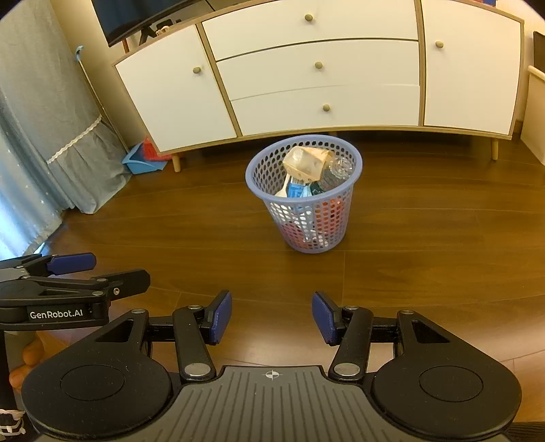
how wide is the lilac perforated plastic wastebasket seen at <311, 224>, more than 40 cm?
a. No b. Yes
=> a
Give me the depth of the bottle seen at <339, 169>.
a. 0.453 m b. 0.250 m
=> a
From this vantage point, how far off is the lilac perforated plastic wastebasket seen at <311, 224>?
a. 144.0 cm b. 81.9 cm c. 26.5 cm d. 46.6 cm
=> d
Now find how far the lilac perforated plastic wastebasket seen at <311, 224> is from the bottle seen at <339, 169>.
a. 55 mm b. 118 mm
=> b
